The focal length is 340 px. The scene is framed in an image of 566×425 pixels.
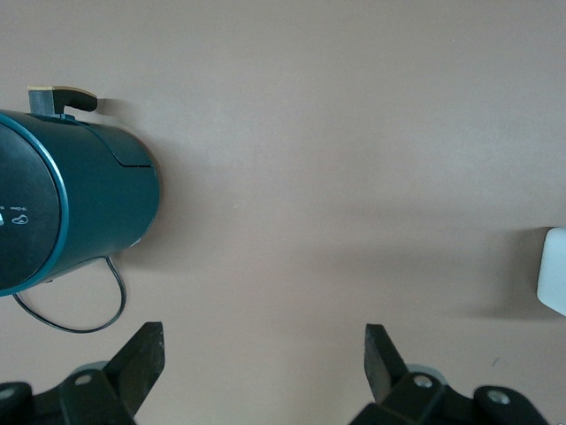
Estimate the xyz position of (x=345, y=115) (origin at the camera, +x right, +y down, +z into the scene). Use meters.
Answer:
(0.104, -0.175, 0.595)

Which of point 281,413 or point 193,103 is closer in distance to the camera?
point 193,103

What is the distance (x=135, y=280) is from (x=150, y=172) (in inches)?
8.33

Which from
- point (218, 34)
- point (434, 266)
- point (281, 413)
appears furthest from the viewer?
point (281, 413)

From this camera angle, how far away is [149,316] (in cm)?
65.5

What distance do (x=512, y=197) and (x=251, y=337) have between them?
540 millimetres

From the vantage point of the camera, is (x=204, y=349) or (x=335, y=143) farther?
(x=204, y=349)

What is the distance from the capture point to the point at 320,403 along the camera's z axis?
66.6 cm

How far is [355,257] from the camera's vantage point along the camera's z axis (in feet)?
2.054

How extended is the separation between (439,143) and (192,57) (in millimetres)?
457

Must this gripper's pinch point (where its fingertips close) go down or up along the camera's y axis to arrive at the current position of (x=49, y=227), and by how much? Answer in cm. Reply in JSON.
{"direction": "up", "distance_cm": 4.9}

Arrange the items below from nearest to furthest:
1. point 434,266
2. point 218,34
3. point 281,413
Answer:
point 218,34 → point 434,266 → point 281,413

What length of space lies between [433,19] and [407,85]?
11.3 cm

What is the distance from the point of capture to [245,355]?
2.158 feet

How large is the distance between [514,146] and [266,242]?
46.7cm

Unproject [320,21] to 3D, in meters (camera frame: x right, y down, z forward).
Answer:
(0.059, -0.329, 0.576)

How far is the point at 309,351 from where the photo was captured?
2.140ft

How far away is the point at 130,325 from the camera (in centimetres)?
65.9

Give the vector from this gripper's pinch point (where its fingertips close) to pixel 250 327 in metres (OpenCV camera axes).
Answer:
(-0.056, 0.148, 0.486)

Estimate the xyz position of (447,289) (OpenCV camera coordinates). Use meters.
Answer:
(0.297, 0.134, 0.628)

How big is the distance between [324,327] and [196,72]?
51.5 centimetres

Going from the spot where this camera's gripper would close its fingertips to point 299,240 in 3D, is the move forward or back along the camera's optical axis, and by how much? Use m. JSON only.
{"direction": "forward", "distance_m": 0.461}

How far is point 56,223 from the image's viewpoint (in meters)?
0.372

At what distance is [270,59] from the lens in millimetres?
587

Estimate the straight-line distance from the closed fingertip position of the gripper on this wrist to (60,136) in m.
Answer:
0.391

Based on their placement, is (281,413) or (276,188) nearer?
(276,188)

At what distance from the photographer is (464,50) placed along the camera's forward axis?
0.574 metres
